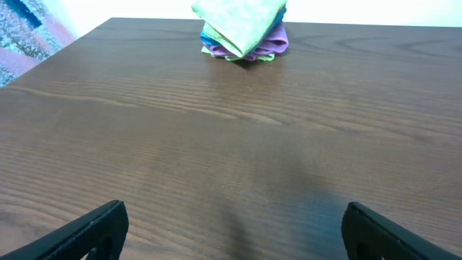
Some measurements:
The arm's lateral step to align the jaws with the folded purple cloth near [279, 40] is 8.3 centimeters right.
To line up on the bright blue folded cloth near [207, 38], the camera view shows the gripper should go up.
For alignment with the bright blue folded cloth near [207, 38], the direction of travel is left.
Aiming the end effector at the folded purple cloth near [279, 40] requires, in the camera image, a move up.
